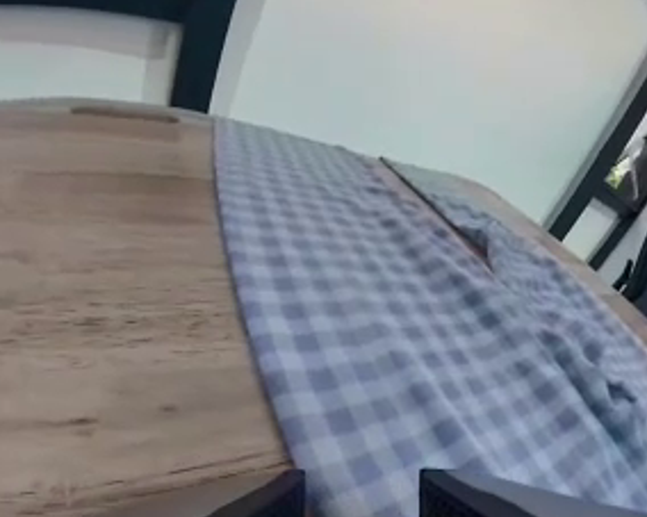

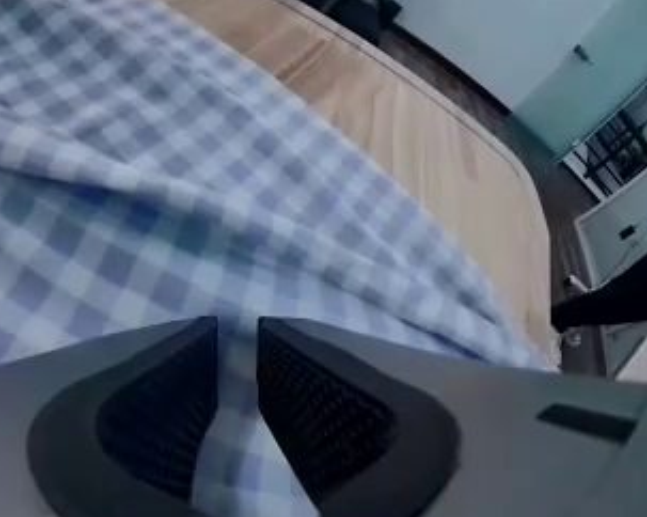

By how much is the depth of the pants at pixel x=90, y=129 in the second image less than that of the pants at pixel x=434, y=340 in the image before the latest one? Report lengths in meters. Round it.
0.09 m.

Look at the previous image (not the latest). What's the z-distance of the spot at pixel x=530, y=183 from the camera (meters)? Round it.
Around 1.35 m.

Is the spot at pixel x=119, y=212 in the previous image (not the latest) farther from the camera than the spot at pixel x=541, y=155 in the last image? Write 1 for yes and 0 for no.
0

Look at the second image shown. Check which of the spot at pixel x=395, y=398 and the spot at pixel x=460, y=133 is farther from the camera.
The spot at pixel x=460, y=133.

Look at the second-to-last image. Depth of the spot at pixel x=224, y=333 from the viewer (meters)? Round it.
Around 0.15 m.

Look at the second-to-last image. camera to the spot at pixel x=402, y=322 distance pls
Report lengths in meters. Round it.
Around 0.20 m.

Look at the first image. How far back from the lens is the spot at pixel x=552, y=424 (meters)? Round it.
Around 0.15 m.

